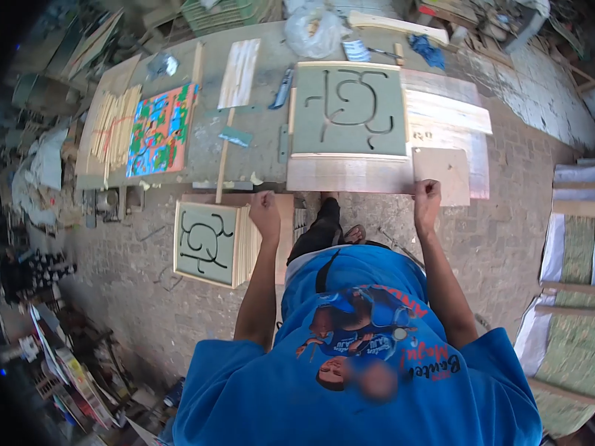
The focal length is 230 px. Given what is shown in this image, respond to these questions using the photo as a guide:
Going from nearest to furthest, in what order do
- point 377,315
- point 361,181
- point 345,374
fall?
point 345,374 < point 377,315 < point 361,181

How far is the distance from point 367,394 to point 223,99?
73.3cm

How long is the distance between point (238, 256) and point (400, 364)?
710 millimetres

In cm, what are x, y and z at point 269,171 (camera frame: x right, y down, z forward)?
(-7.5, -13.7, 59.6)

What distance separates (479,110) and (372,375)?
2.416 ft

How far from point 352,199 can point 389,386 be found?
1.182m

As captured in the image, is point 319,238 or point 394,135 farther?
point 319,238

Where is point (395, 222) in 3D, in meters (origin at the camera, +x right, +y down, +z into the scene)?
(0.577, -0.001, 1.261)

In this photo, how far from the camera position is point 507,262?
108.2cm

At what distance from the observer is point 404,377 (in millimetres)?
165

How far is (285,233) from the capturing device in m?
0.965

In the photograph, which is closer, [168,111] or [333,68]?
[333,68]

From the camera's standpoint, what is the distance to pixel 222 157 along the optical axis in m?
0.607

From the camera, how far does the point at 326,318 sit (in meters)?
0.286

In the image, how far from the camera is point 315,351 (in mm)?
226

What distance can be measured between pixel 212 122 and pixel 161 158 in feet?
0.650

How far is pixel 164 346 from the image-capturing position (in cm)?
157.9

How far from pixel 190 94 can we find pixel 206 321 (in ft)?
4.697

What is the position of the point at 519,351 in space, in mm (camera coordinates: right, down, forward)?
(1830, 1125, 983)

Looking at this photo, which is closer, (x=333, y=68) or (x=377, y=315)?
(x=377, y=315)

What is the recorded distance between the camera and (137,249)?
1.491m

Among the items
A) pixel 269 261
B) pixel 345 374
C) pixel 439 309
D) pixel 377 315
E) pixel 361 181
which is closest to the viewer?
pixel 345 374

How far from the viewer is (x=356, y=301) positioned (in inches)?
11.71
